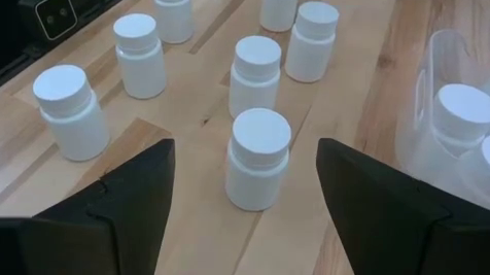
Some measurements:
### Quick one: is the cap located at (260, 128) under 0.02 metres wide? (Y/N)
N

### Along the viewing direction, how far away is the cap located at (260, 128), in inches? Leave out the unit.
8.0

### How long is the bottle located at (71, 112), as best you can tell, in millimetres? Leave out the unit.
77

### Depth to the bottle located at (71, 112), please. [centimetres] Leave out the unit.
23.1

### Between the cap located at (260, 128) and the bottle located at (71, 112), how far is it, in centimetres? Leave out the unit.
13.0

